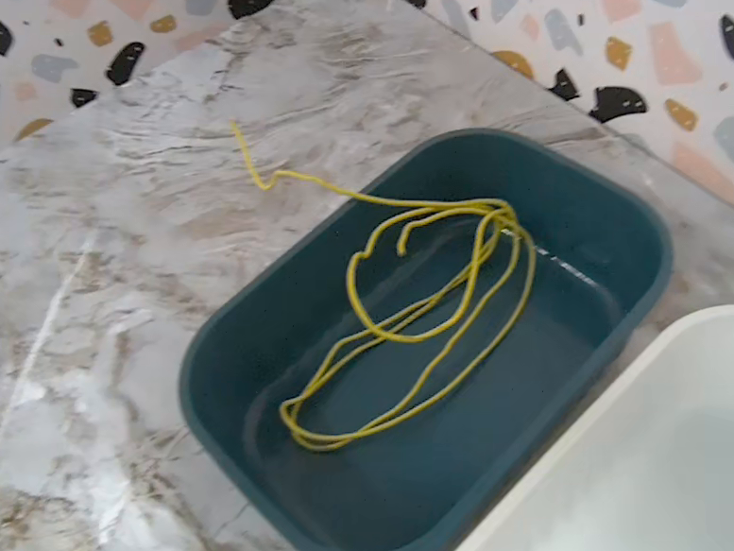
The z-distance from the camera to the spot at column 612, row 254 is 14.2 in.
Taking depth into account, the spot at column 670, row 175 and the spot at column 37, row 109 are 22.4 in apart.
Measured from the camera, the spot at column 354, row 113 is 21.0 in away.
